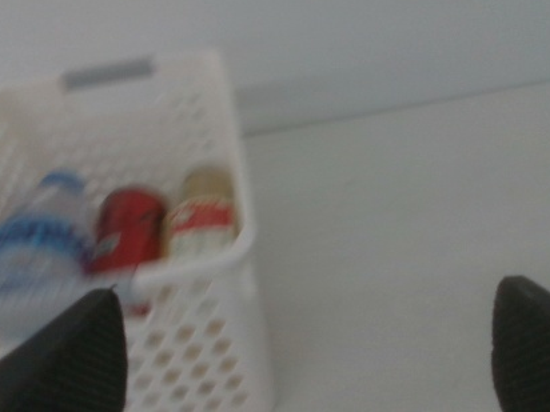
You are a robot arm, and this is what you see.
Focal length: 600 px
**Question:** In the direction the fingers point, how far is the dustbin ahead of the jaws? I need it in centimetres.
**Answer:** approx. 14.2 centimetres

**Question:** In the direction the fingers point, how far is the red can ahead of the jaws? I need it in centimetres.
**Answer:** approx. 26.7 centimetres

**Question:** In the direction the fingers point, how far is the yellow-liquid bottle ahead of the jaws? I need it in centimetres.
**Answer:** approx. 27.4 centimetres

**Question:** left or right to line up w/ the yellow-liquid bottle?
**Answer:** left

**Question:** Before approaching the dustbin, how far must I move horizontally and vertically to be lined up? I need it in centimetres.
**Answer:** left 4.6 centimetres, down 10.3 centimetres

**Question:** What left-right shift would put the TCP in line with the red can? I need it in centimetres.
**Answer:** left 11.2 centimetres

